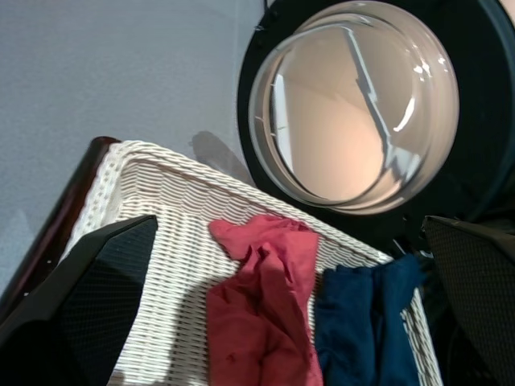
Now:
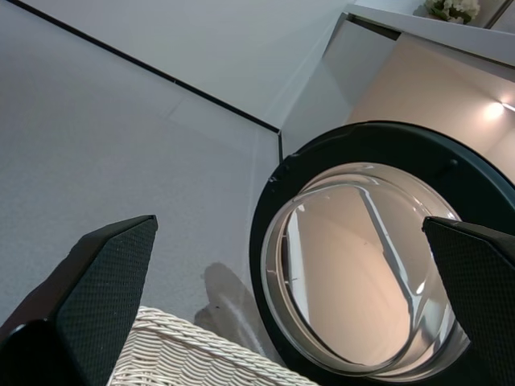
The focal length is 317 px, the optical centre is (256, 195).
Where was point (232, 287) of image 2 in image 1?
[220, 153]
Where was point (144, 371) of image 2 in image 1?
[149, 201]
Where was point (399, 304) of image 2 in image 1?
[377, 146]
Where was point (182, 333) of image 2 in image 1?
[180, 165]
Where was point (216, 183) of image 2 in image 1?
[197, 48]
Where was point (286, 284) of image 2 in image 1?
[272, 135]
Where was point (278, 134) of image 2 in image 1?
out of view
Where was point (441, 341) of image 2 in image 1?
[407, 177]
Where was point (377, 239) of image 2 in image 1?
[363, 85]
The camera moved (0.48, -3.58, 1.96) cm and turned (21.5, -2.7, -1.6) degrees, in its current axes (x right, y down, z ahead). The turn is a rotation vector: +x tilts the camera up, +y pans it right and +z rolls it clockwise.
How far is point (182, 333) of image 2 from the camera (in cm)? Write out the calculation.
Match in image 1: (180, 165)
Lens distortion: small
Corrected for the turn = (180, 165) rotated by (-21.5, 2.7, 1.6) degrees = (193, 284)
Parallax in y = 284 − 333 = -49 px
Pixels from centre = 284 − 195 = 89 px
Depth = (focal length × move down − pixels from centre × move ahead) / parallax = (317 × (-3.58) − 89 × 1.96) / (-49) = (-1134.86 − 174.44) / (-49) = -1309.3 / (-49) = 26.7 cm
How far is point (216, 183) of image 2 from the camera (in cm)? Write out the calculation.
Match in image 1: (197, 48)
Lens distortion: small
Corrected for the turn = (197, 48) rotated by (-21.5, 2.7, 1.6) degrees = (219, 176)
Parallax in y = 176 − 183 = -7 px, too small to triangulate
Depth ≈ 118.8 cm
